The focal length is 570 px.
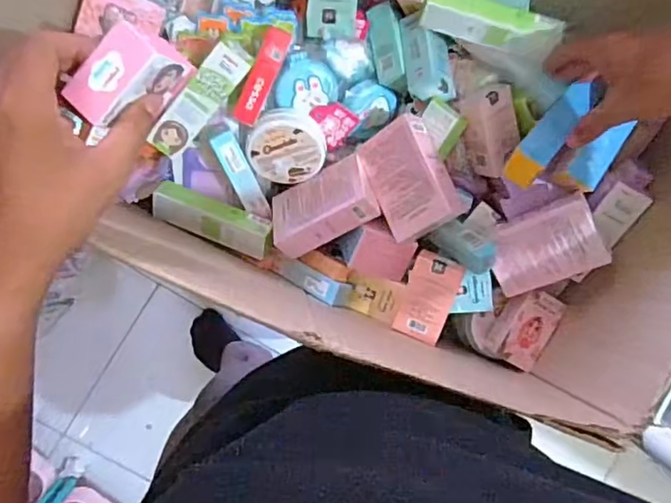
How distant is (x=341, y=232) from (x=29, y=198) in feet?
0.986

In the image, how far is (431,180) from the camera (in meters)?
0.516

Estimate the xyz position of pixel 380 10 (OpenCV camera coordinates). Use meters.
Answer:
(0.046, -0.243, 0.558)

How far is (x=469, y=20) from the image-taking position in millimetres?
510

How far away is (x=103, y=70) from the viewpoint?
0.348m

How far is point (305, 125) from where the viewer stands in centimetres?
54.8

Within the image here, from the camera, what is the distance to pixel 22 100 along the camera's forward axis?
314 mm

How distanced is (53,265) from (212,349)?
969mm

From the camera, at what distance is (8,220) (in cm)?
31.9

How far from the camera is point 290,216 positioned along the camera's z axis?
1.907ft

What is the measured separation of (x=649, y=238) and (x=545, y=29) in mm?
216

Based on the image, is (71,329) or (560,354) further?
(71,329)

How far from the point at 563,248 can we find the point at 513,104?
149 millimetres

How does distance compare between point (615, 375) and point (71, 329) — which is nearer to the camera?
point (615, 375)

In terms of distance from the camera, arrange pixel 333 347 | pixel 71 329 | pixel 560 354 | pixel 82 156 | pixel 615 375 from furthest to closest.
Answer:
pixel 71 329
pixel 560 354
pixel 615 375
pixel 333 347
pixel 82 156

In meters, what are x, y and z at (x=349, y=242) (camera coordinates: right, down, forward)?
(0.015, -0.010, 0.581)

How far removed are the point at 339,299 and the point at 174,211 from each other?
195mm

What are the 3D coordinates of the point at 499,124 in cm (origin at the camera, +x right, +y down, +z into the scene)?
(16.2, -12.5, 55.0)

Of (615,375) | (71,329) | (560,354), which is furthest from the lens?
(71,329)

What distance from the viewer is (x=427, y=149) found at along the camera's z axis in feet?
1.726

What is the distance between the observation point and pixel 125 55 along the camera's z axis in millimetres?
344

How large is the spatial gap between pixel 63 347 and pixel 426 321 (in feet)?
3.262

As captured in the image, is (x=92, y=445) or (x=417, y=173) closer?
(x=417, y=173)
